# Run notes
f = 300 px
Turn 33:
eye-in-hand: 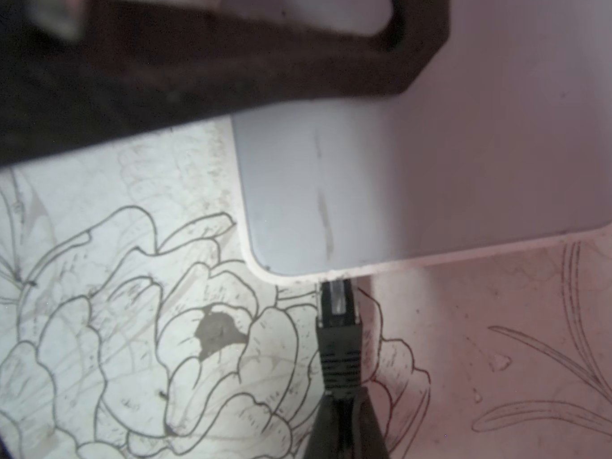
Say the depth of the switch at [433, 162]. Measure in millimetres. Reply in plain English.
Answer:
Roughly 71mm from the viewpoint.
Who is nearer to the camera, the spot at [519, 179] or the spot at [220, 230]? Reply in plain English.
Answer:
The spot at [519, 179] is closer.
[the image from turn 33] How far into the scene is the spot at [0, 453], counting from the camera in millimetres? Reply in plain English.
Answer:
Around 106mm.
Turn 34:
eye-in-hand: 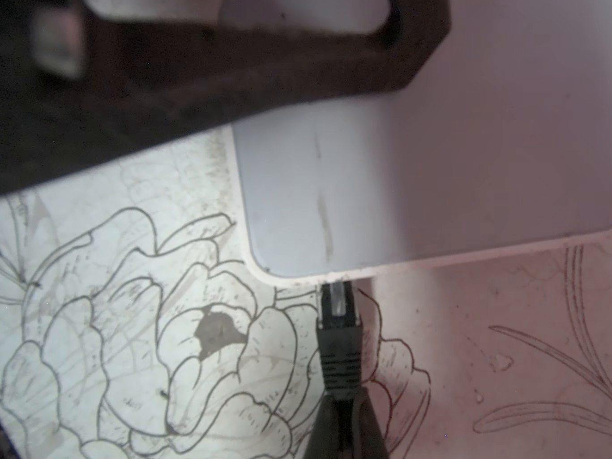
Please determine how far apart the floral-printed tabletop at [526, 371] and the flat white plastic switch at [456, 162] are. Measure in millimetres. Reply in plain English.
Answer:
roughly 75mm
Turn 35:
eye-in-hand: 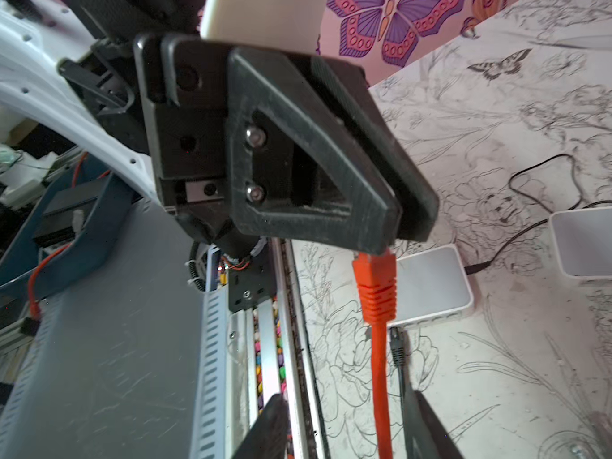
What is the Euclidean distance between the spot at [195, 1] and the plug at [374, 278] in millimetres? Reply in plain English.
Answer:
About 169mm, straight-line.
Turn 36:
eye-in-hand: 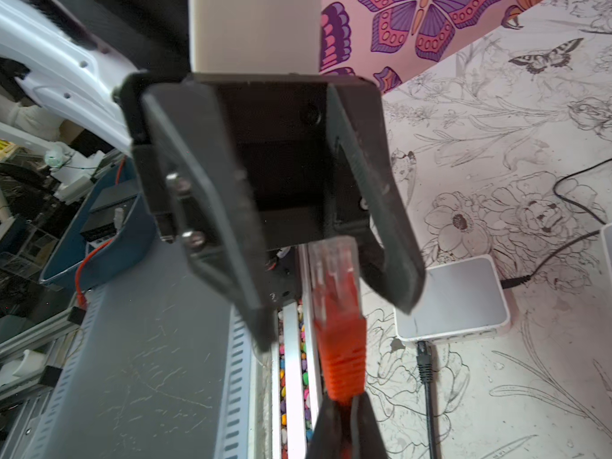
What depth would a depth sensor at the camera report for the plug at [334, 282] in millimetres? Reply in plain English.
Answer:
It's about 78mm away.
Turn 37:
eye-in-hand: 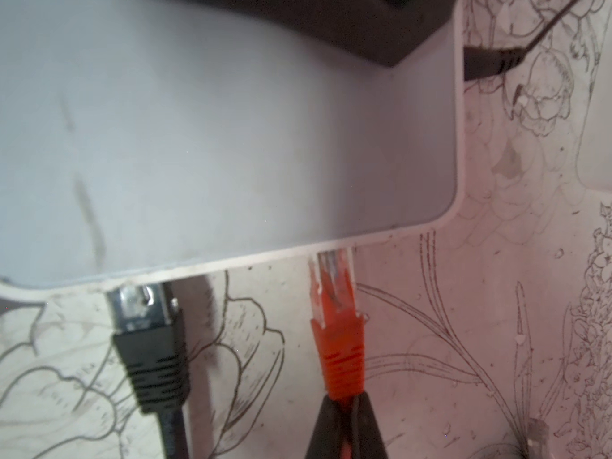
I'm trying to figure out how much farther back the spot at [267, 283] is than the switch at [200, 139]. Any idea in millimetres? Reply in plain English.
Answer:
Just about 31mm.
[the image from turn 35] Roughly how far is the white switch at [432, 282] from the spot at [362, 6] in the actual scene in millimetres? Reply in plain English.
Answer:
Somewhere around 511mm.
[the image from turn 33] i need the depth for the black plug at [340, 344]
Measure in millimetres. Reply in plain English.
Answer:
It's about 85mm away.
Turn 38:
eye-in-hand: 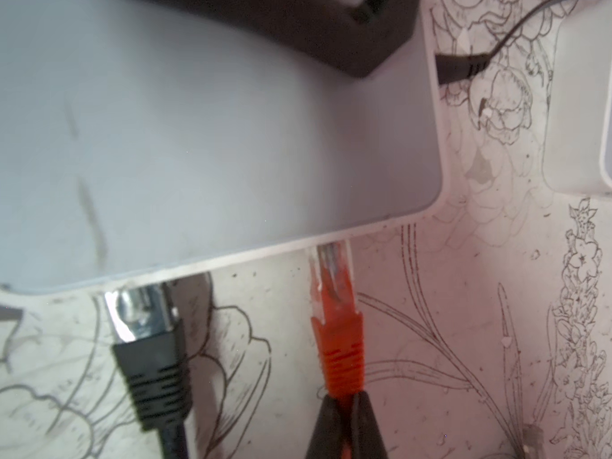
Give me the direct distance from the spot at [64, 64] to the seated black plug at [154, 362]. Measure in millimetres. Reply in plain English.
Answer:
About 61mm apart.
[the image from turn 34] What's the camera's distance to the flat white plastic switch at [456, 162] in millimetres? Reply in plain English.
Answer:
It's roughly 72mm from the lens.
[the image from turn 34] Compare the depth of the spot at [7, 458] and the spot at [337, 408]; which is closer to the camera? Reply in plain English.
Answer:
The spot at [337, 408], I think.
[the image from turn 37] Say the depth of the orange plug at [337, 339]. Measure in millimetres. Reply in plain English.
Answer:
80mm from the camera.
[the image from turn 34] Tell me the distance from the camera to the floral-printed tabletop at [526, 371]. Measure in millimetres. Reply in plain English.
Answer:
Its depth is about 94mm.
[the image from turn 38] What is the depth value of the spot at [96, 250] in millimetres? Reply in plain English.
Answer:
66mm or so.
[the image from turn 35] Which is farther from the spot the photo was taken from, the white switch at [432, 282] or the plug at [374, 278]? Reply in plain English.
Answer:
The white switch is deeper.
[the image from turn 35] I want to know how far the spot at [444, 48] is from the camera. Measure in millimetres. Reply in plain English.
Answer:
It's 536mm away.
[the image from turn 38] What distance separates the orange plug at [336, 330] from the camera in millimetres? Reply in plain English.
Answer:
Roughly 79mm from the viewpoint.
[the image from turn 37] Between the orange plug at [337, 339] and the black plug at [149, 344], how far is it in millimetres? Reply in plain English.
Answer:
It's about 46mm.
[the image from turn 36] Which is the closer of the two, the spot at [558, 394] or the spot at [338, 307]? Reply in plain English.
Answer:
The spot at [338, 307] sits closer.
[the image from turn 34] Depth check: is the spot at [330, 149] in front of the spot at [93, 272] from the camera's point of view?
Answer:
yes
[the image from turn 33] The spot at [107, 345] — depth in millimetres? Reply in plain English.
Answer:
The spot at [107, 345] sits about 101mm away.
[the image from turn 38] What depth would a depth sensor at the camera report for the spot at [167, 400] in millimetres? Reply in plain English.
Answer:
Somewhere near 80mm.
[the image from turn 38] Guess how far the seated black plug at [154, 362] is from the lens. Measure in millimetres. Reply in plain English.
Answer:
78mm from the camera.
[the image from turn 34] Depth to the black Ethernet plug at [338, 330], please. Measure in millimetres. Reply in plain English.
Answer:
Close to 85mm.
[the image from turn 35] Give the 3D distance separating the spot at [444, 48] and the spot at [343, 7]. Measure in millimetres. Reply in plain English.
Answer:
Approximately 199mm.
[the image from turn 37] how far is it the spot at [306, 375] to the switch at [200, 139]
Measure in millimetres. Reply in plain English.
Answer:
I get 76mm.
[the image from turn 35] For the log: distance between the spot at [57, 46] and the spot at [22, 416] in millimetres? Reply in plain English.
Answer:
My estimate is 533mm.
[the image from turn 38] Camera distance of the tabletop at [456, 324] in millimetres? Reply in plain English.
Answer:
The camera is 112mm from the tabletop at [456, 324].
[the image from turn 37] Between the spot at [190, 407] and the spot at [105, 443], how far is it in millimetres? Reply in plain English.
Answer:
Roughly 23mm in a straight line.
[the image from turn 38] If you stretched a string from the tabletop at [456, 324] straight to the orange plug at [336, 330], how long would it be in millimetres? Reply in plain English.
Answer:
I'd say 61mm.
